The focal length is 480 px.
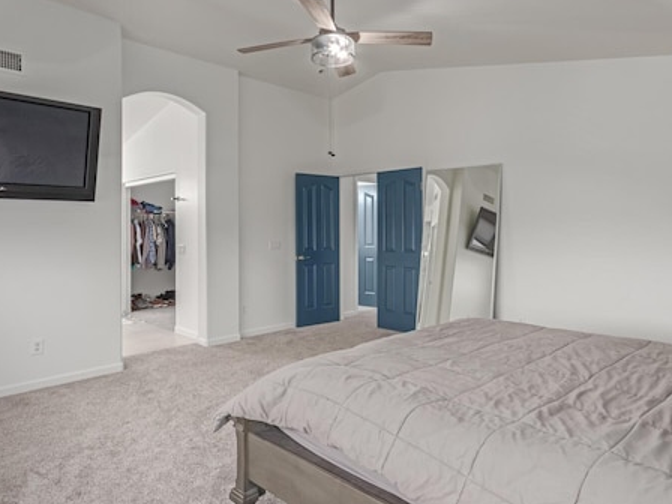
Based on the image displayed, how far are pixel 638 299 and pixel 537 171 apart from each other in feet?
4.50

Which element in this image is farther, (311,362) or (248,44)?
(248,44)

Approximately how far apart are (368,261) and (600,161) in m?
3.84

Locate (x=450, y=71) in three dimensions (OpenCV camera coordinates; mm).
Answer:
(1213, -1933, 5122)

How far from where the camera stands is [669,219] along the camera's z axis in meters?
3.96

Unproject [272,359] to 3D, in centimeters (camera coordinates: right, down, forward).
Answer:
(-61, 100, 449)

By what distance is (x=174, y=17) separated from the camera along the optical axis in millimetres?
3770

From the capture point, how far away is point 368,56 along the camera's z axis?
16.3 feet

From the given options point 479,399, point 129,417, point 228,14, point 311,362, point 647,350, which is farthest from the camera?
point 228,14

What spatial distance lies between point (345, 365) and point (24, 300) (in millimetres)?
2834

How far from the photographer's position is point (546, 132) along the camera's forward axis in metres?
4.54

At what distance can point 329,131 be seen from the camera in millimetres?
6247

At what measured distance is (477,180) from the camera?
4.94m

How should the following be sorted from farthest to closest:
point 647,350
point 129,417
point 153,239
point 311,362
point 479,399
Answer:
1. point 153,239
2. point 129,417
3. point 647,350
4. point 311,362
5. point 479,399

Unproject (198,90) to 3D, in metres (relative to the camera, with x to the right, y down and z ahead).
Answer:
(-1.42, -1.67, 4.77)

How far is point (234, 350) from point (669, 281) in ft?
12.6

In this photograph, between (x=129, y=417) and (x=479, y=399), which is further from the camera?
(x=129, y=417)

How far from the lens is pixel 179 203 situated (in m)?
5.46

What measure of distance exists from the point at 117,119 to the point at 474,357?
136 inches

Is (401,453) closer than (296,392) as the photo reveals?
Yes

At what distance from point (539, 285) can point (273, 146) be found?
3.24 m

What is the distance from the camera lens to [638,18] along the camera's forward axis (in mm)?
3181

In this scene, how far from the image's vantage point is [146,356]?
4.54 m
